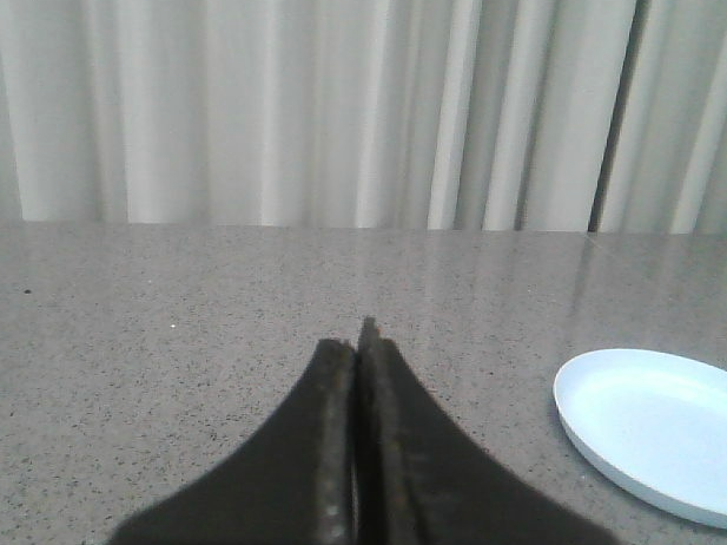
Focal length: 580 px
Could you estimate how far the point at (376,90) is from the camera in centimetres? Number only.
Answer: 73.7
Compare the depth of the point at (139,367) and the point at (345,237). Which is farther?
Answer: point at (345,237)
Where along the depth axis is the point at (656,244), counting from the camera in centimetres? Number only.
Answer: 81.9
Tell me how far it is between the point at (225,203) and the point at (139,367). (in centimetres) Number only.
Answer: 36.7
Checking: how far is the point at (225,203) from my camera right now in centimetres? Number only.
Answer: 79.5
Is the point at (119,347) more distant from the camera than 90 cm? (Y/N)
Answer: N
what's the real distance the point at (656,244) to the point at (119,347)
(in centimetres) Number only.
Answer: 70.6
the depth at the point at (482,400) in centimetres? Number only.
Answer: 45.7
